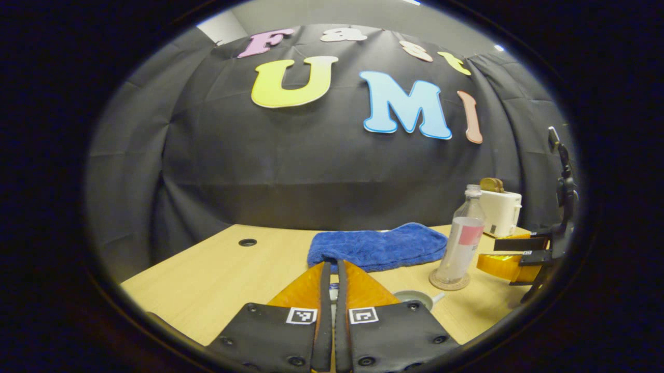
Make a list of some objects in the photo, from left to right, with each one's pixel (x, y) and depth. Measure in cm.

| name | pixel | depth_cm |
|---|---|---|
| colorful letter sign | [267, 91] | 49.9 |
| colorful letter sign | [385, 92] | 52.2 |
| blue towel | [413, 243] | 37.7 |
| clear plastic bottle | [468, 220] | 19.9 |

